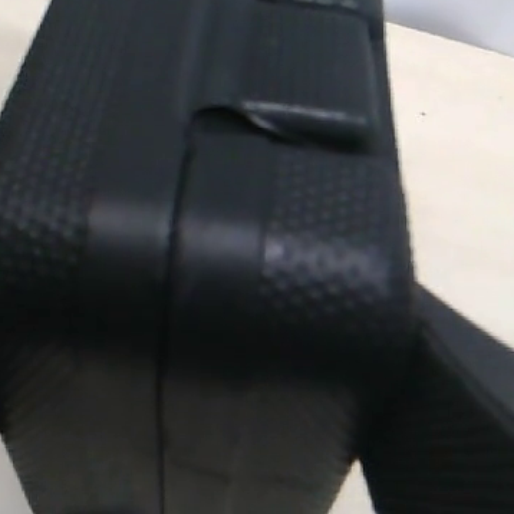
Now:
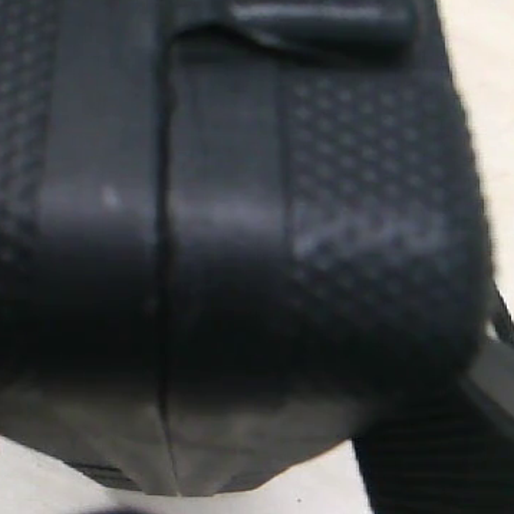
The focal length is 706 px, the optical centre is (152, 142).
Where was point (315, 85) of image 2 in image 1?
moved
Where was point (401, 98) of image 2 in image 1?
moved
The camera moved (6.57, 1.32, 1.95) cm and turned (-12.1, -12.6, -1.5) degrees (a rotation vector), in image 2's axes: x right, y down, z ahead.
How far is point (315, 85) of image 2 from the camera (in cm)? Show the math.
Same point in image 1: it moved, so can't triangulate
Depth by eye ~ 6.2 cm
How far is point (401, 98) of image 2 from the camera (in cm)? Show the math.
Same point in image 1: it moved, so can't triangulate
Depth by eye ~ 6.1 cm
